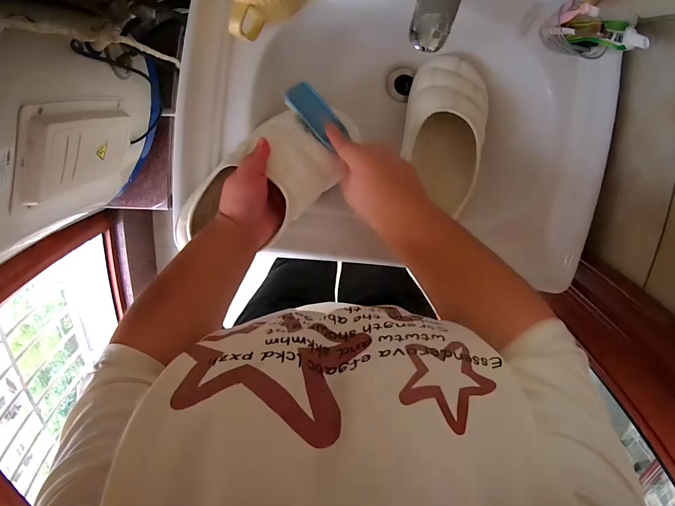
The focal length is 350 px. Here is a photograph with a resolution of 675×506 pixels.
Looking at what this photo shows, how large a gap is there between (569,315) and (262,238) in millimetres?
566

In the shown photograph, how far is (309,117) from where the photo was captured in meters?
0.417

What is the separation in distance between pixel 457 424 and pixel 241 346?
0.536ft

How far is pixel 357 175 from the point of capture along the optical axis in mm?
382

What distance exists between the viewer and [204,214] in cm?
41.0

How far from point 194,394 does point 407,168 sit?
0.299 m

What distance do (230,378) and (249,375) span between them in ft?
0.043

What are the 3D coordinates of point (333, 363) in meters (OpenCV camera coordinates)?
(-0.003, 0.084, 0.259)

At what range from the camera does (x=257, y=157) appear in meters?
0.390

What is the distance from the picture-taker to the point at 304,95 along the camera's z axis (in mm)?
418

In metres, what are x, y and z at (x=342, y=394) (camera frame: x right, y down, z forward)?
(0.003, 0.097, 0.228)

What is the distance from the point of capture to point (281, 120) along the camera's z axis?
427mm

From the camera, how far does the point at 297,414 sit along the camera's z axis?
20.6 cm

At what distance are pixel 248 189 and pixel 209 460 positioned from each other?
29.5 centimetres

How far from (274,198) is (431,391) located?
28.9cm

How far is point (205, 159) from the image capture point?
43.7cm

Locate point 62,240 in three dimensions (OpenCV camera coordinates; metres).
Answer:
(-0.888, -0.064, 0.876)

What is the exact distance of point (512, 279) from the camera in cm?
32.4
